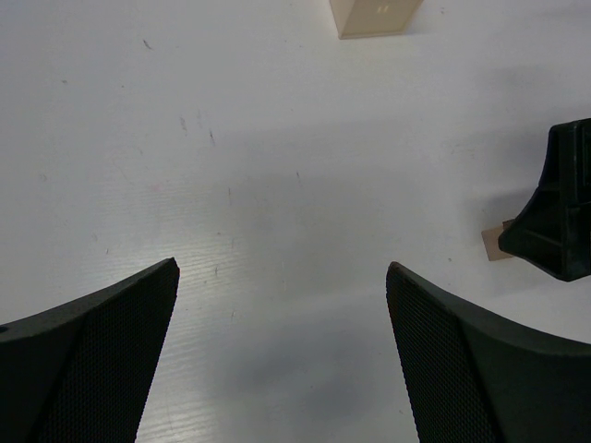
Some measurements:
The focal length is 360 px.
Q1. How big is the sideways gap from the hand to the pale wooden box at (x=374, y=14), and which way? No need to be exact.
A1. 8 centimeters right

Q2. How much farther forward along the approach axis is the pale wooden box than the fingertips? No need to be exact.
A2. around 30 centimeters

